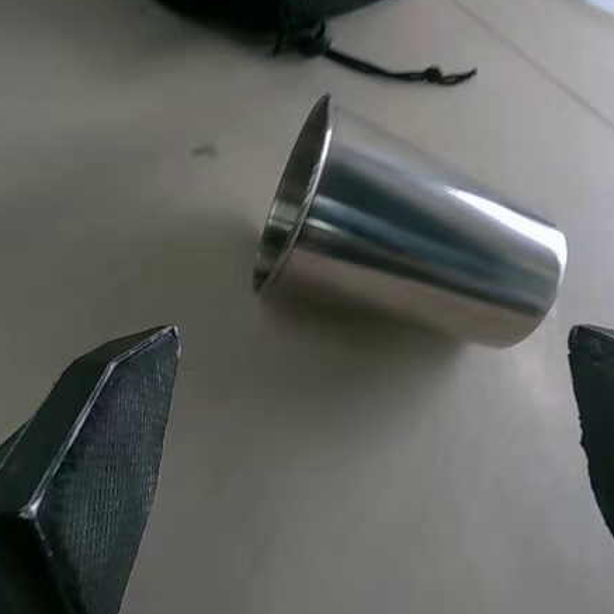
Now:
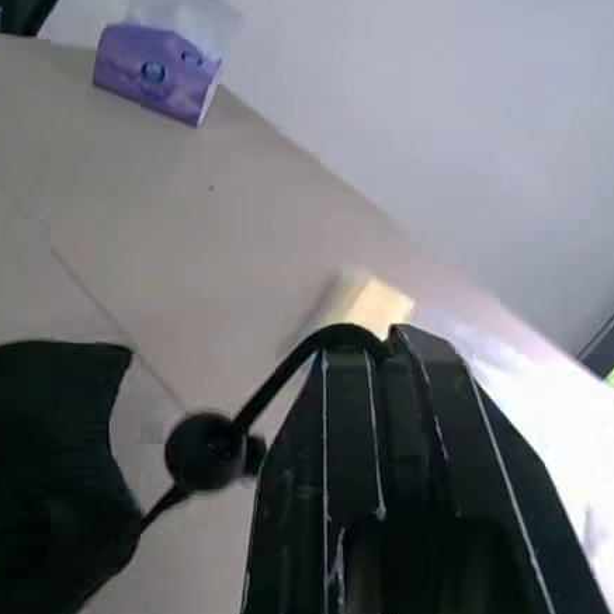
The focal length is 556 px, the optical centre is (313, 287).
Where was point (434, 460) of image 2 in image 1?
on the gripper
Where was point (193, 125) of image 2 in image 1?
out of view
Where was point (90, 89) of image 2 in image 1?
out of view
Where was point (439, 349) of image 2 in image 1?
on the gripper
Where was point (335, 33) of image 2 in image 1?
out of view
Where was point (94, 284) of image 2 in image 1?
out of view
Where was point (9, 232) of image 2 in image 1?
out of view
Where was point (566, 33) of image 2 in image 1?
out of view
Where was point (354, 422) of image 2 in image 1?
on the gripper
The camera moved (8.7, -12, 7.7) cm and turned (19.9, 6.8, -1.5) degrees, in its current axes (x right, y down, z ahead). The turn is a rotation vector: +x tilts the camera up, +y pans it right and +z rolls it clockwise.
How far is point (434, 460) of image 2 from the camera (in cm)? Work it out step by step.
Same point in image 1: it moves with the camera, so can't triangulate
Depth by eye ≈ 6.4 cm
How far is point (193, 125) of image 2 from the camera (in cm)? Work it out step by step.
Same point in image 1: out of view, so can't triangulate
Depth by eye ≈ 55.4 cm
